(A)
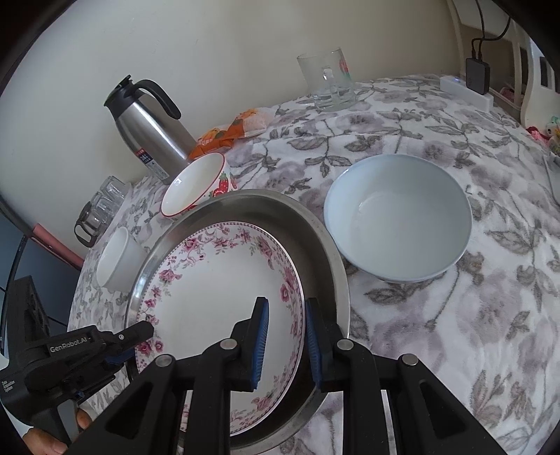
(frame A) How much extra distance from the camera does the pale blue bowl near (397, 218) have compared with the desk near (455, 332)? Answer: 0.048 m
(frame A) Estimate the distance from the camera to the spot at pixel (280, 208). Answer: 0.174 m
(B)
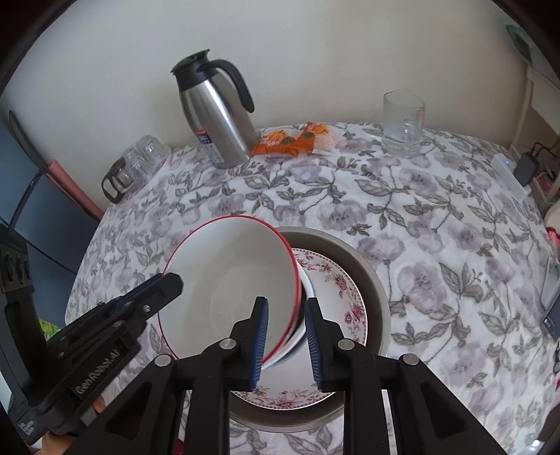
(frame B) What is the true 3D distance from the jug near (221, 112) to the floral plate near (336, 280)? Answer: 0.376 m
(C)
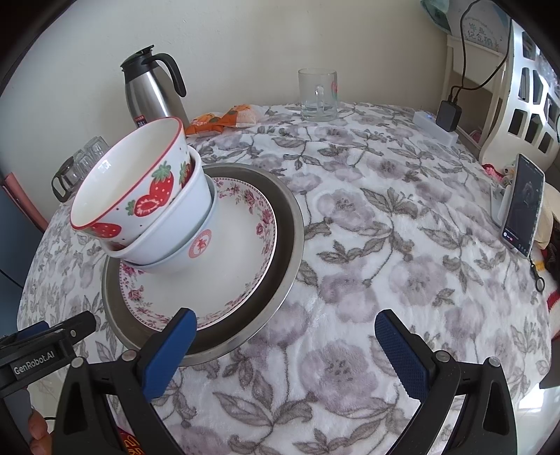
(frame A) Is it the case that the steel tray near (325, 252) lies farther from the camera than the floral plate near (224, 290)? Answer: no
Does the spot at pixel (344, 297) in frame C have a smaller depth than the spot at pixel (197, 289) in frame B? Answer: no
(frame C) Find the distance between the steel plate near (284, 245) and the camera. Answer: 0.180 m
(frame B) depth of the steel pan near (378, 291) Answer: 0.200 m
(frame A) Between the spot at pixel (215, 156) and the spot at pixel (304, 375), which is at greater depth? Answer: the spot at pixel (215, 156)
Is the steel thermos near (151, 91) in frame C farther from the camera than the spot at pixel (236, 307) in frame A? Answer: yes
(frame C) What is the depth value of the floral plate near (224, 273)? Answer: 0.206 m
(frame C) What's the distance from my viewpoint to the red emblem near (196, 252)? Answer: 0.165 m
